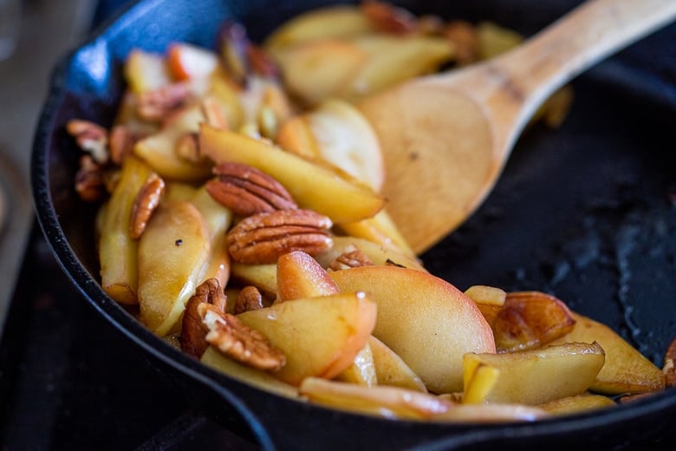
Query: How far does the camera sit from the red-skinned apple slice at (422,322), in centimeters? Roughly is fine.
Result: The camera is 32 cm from the red-skinned apple slice at (422,322).
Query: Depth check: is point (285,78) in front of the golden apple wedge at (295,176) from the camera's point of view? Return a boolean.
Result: false
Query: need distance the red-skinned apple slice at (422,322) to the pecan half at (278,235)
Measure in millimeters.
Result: I'd say 55 mm.
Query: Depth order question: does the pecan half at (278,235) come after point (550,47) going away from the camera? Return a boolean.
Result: false
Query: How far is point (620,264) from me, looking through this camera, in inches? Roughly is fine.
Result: Looks like 16 in.
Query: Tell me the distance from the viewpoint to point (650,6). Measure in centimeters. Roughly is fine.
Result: About 44 cm.
